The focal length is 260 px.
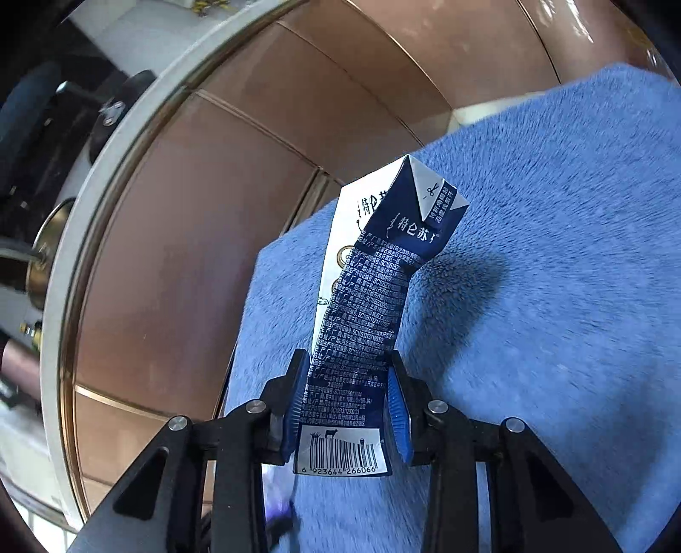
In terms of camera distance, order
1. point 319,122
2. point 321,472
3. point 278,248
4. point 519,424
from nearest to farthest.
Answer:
1. point 519,424
2. point 321,472
3. point 278,248
4. point 319,122

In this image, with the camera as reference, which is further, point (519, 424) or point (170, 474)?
point (519, 424)

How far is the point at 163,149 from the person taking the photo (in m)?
0.30

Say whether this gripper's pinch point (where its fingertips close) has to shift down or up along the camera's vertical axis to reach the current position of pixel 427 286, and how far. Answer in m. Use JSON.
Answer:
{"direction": "up", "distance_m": 0.038}

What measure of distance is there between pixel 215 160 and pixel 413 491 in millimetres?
482

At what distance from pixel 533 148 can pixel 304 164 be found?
42.7 centimetres

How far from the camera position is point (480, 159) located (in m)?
0.14

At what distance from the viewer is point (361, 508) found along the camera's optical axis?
11.6cm

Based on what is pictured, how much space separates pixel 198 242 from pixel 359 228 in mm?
368

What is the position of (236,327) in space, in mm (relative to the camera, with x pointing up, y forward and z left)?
(-66, 426, 193)

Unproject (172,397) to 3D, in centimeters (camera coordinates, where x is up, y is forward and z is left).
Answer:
(-18.9, 35.9, 30.6)

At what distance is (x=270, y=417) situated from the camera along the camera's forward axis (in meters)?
0.07

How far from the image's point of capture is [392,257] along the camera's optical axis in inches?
3.89

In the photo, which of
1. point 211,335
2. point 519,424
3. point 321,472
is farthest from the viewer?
point 211,335

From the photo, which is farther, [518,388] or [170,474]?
[518,388]

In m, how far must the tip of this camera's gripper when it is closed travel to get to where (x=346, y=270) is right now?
0.06

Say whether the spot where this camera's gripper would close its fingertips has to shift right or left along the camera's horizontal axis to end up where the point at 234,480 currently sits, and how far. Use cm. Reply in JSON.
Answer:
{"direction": "left", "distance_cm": 2.7}

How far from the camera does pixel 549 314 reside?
0.295 ft

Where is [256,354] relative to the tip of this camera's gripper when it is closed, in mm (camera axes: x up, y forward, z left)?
(-38, 151, 104)

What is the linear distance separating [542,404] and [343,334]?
90mm

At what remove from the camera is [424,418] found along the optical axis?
72mm

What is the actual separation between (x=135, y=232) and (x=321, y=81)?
1.574ft

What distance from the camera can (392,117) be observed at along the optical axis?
57.8cm

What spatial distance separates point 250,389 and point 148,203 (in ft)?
1.05

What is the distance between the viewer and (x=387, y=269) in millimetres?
99

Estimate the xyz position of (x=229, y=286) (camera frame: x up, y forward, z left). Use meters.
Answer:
(0.006, 0.411, 0.198)

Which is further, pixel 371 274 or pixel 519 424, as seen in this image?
pixel 371 274
